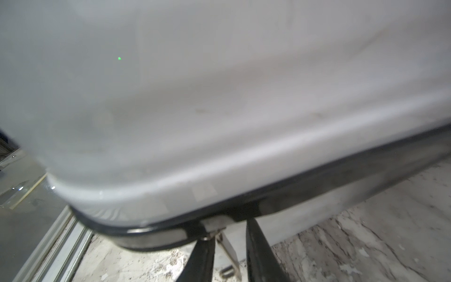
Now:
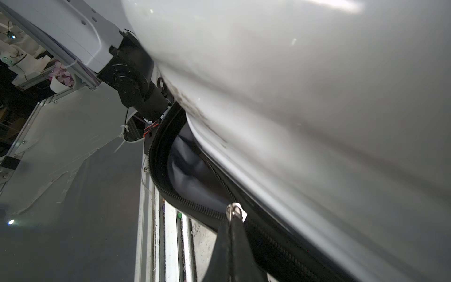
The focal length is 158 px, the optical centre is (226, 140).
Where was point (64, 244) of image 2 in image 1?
out of view
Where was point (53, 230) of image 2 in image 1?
out of view
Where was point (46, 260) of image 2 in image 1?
out of view
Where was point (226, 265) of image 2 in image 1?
on the gripper
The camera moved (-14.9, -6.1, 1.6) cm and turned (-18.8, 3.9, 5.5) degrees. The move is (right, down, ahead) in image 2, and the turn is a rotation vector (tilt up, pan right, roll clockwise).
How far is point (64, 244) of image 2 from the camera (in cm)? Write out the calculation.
In image 1: out of view, so can't triangulate
Depth ≈ 28.6 cm
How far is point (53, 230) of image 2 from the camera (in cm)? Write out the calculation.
In image 1: out of view, so can't triangulate
Depth ≈ 30.7 cm
